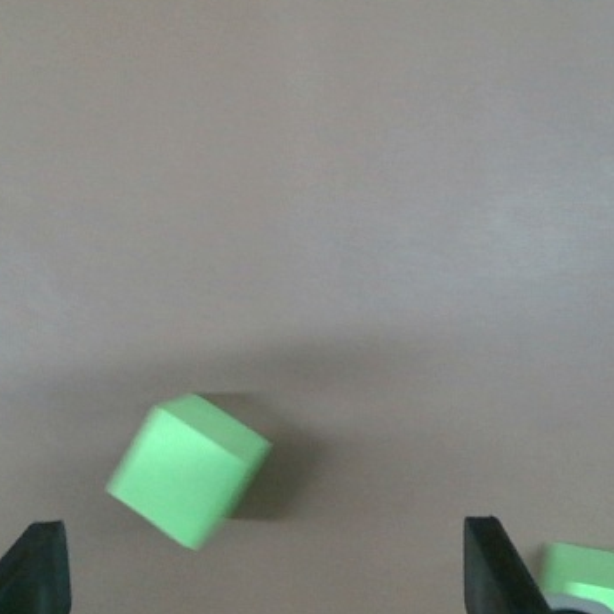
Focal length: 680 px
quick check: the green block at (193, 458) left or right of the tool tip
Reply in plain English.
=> To grasp the green block at (193, 458), the jaws have to slide left.
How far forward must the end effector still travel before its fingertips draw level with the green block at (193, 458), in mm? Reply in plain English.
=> For the fingertips to be even with the green block at (193, 458), the arm must advance 209 mm.
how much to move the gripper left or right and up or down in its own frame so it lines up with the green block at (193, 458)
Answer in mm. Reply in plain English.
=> To center the green block at (193, 458) on the tool axis, the gripper moves 54 mm left and 63 mm down.
